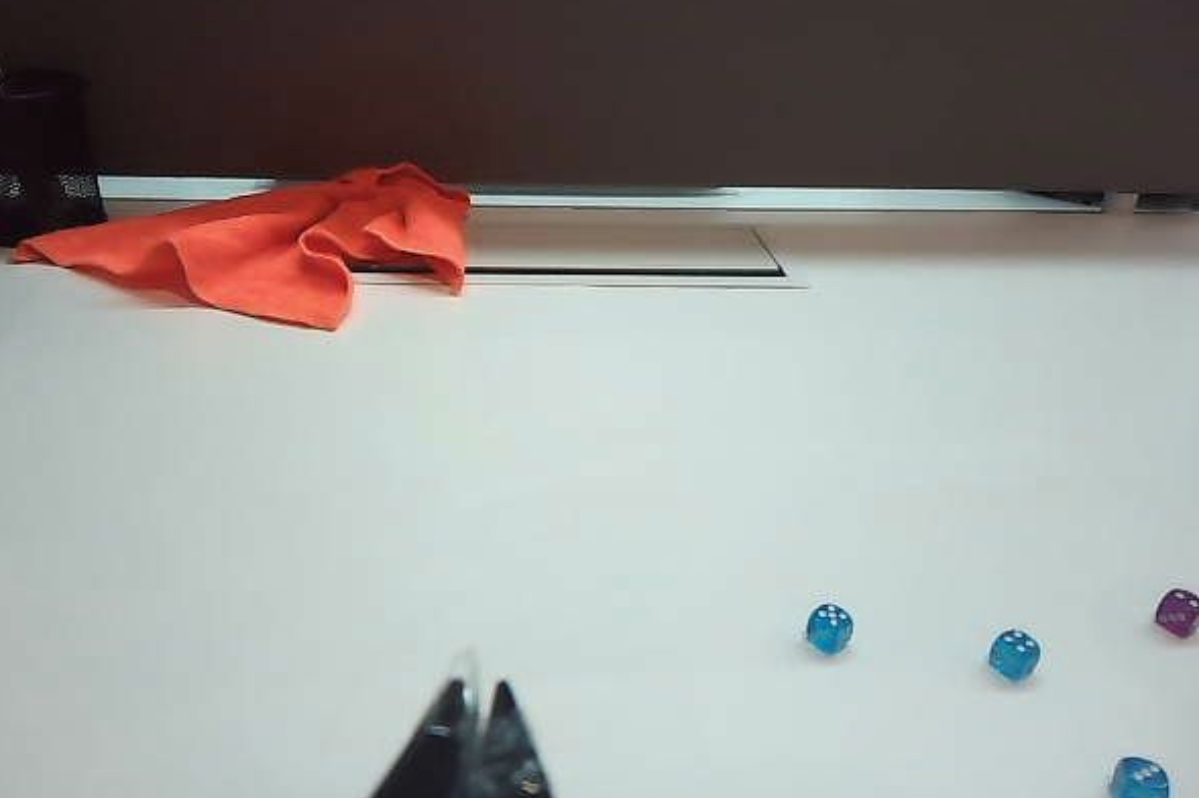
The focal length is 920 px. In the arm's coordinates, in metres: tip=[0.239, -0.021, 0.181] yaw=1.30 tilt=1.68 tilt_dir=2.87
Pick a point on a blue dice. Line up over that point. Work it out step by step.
Blue dice: at (1138, 788)
Going straight down, the gripper lands: below the picture
Offset right in the picture ≈ 0.172 m
Offset up in the picture ≈ 0.122 m
Picture right, in the arm's axes = (cos(yaw), sin(yaw)) = (cos(1.30), sin(1.30)) = (0.267, 0.964)
Picture up, in the arm's axes = (-sin(yaw), cos(yaw)) = (-0.964, 0.267)
Move = offset right × picture right + offset up × picture up = 0.172 × (0.267, 0.964) + 0.122 × (-0.964, 0.267) = (-0.072, 0.198) m
New position = tip + move = (0.239, -0.021) + (-0.072, 0.198) = (0.167, 0.177) m
Distance to move = √((-0.072)² + 0.198²) = 0.211 m
Lined up to begin with (within 0.02 m)? 0.211 ≥ 0.02, so no
